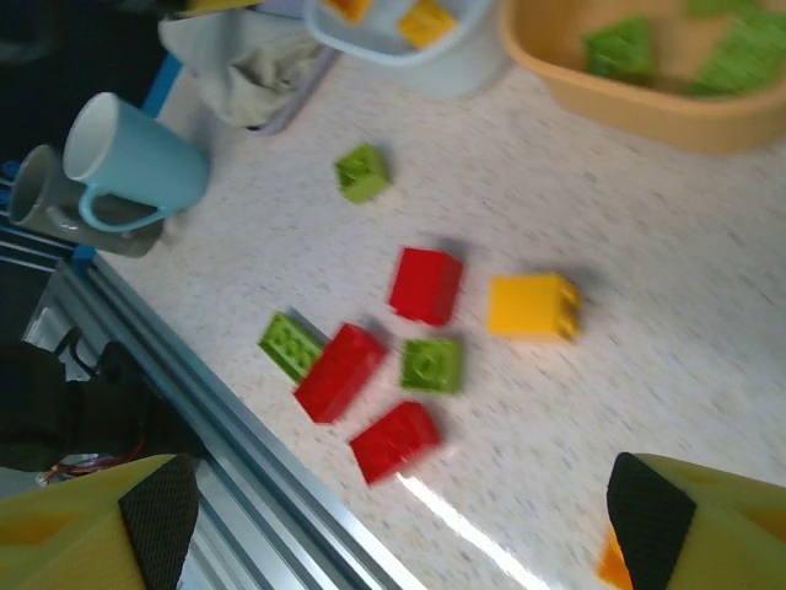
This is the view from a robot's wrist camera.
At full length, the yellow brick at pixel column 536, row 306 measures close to 4.7 cm.
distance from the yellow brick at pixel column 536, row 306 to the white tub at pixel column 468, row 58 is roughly 15.8 cm
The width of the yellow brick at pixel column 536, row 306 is 3.1 cm.
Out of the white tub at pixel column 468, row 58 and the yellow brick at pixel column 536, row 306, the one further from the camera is the white tub.
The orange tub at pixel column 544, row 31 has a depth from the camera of 28.7 cm.
